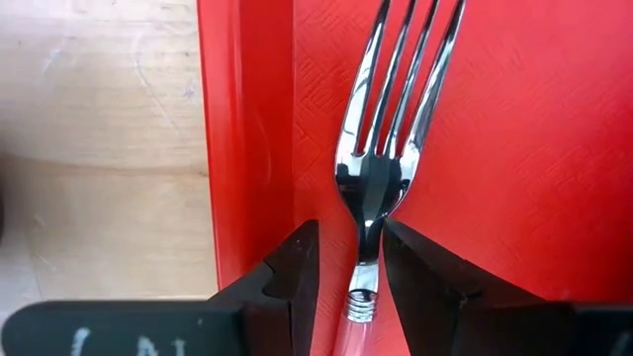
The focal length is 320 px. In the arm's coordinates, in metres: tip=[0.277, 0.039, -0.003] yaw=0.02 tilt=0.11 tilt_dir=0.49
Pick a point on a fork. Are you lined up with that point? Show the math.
Fork: at (380, 182)
Going straight down, the gripper lands at: (346, 231)
Error right in the image ≈ 0.010 m
Error up in the image ≈ 0.020 m
Image right, in the arm's axes = (cos(yaw), sin(yaw)) = (cos(0.02), sin(0.02)) = (1.000, 0.020)
Image up, in the arm's axes = (-sin(yaw), cos(yaw)) = (-0.020, 1.000)
Move = error right × image right + error up × image up = 0.010 × (1.000, 0.020) + 0.020 × (-0.020, 1.000) = (0.010, 0.020) m
Goal = tip + move = (0.277, 0.039) + (0.010, 0.020) = (0.287, 0.059) m
Distance to move = √(0.010² + 0.020²) = 0.022 m
Lined up (within 0.02 m)? 0.022 ≥ 0.02, so no
